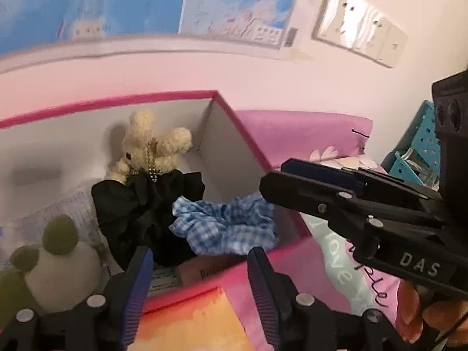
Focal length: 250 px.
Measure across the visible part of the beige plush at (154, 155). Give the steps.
Real size ≈ 5.4 cm
Edge pixels: (123, 142), (178, 165)
Apparent size = √((178 - 123)² + (165 - 142)²) = 60 px
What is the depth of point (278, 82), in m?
0.304
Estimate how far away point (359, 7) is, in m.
0.219
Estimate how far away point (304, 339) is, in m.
0.060
